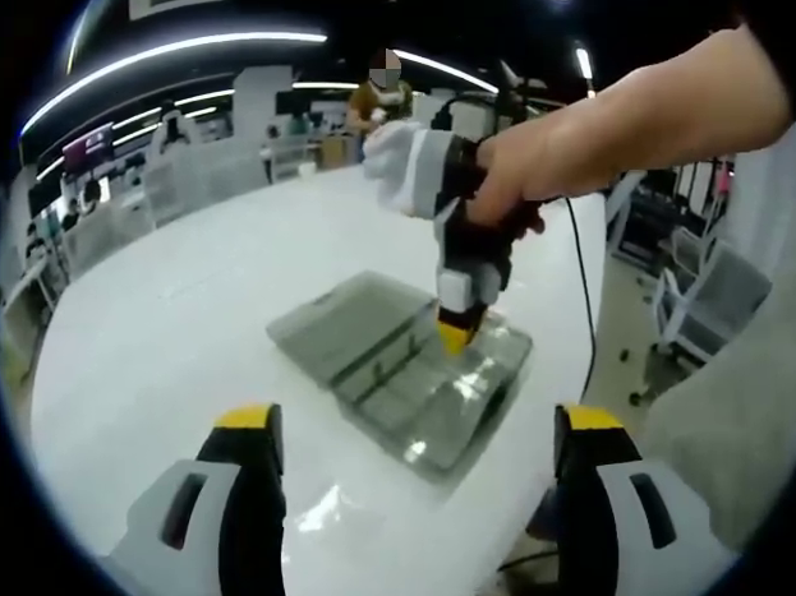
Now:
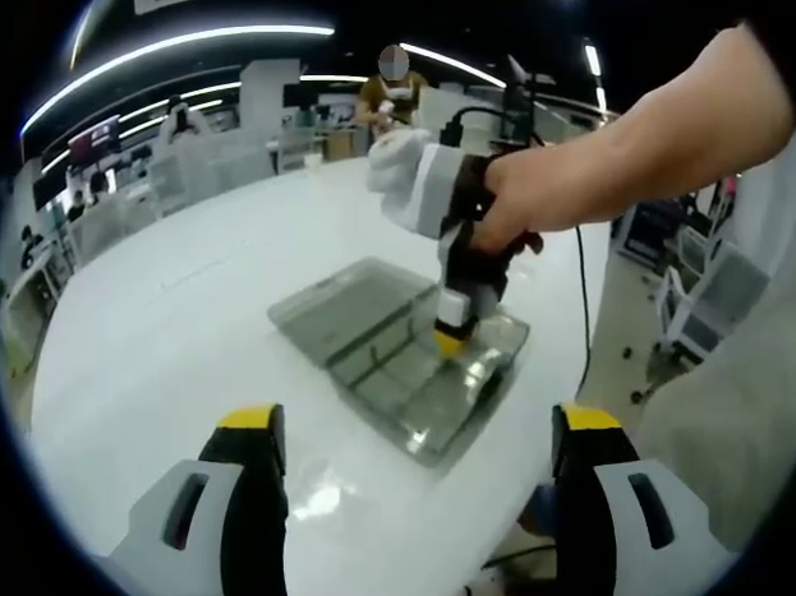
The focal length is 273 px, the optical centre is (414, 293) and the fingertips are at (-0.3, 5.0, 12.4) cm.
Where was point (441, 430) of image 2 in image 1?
[447, 447]
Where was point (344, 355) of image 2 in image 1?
[347, 375]
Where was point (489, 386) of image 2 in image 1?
[494, 401]
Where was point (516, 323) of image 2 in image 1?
[518, 334]
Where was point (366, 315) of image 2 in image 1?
[366, 332]
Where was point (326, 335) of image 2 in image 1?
[327, 352]
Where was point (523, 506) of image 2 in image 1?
[530, 516]
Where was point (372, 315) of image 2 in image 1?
[373, 333]
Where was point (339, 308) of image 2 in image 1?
[339, 324]
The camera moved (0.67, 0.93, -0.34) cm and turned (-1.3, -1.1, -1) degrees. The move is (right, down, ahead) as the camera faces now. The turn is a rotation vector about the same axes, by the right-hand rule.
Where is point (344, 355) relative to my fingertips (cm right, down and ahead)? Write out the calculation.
In image 1: (347, 375)
Lens distortion: too large to triangulate
Depth ~ 22.7 cm
Right of the camera ~ -6.1 cm
Down from the camera ~ 5.4 cm
Offset = (right, down, depth) - fingertips = (-6.1, 5.4, 22.7) - (-0.3, 5.0, 12.4) = (-5.8, 0.4, 10.3) cm
Between the fingers? no
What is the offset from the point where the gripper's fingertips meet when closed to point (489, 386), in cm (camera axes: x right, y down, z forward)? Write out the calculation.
In image 1: (494, 401)
Lens distortion: too large to triangulate
Depth ~ 20.6 cm
Right of the camera ~ 6.1 cm
Down from the camera ~ 7.6 cm
Offset = (right, down, depth) - fingertips = (6.1, 7.6, 20.6) - (-0.3, 5.0, 12.4) = (6.4, 2.6, 8.2) cm
Between the fingers? no
